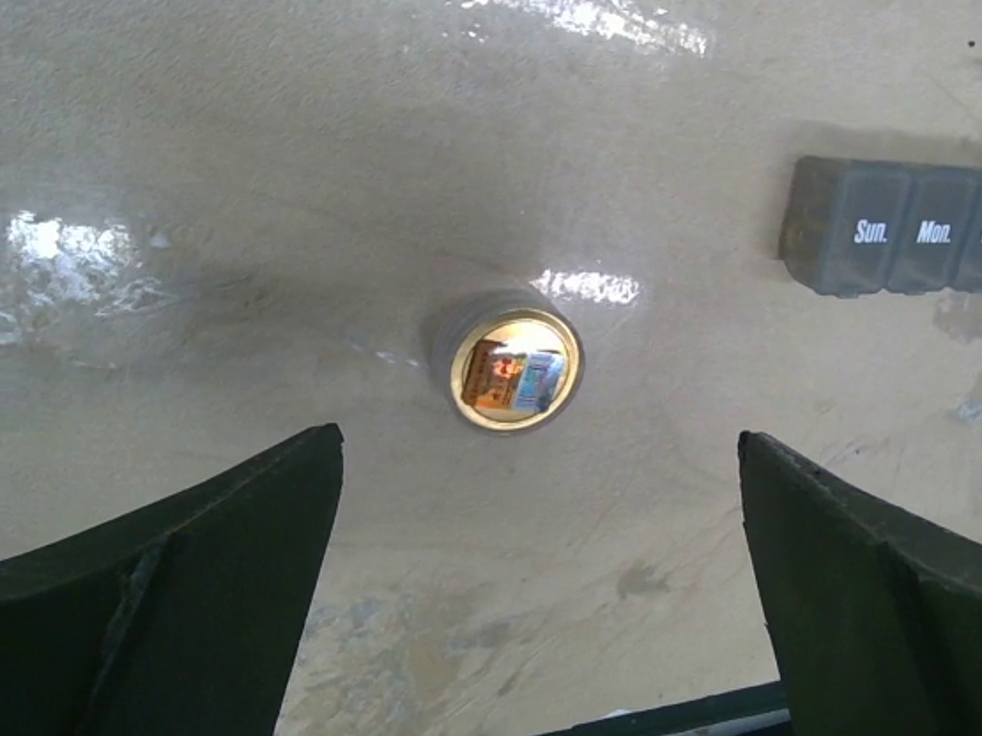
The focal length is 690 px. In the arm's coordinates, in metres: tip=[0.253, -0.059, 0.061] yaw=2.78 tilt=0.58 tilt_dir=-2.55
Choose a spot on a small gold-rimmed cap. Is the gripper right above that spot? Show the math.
Small gold-rimmed cap: at (515, 375)
Going straight down, the gripper lands at: (492, 373)
Error right in the picture ~ 0.007 m
Error up in the picture ~ -0.002 m
Picture right, in the arm's axes = (cos(yaw), sin(yaw)) = (cos(2.78), sin(2.78)) = (-0.935, 0.354)
Picture up, in the arm's axes = (-sin(yaw), cos(yaw)) = (-0.354, -0.935)
Move = error right * picture right + error up * picture up = 0.007 * (-0.935, 0.354) + (-0.002) * (-0.354, -0.935) = (-0.006, 0.004) m
New position = tip + move = (0.253, -0.059) + (-0.006, 0.004) = (0.247, -0.055) m
Distance to move = sqrt((-0.006)**2 + 0.004**2) = 0.007 m
Lined up (within 0.02 m)? 0.007 < 0.02, so yes
